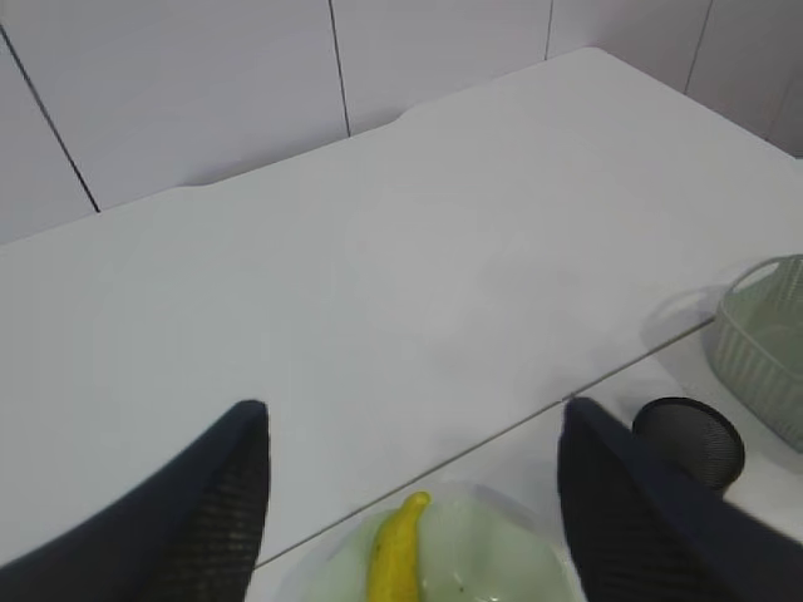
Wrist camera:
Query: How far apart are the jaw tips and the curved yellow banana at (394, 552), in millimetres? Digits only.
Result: 399
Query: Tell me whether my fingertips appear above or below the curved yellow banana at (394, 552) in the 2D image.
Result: above
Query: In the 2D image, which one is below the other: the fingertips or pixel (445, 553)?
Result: pixel (445, 553)
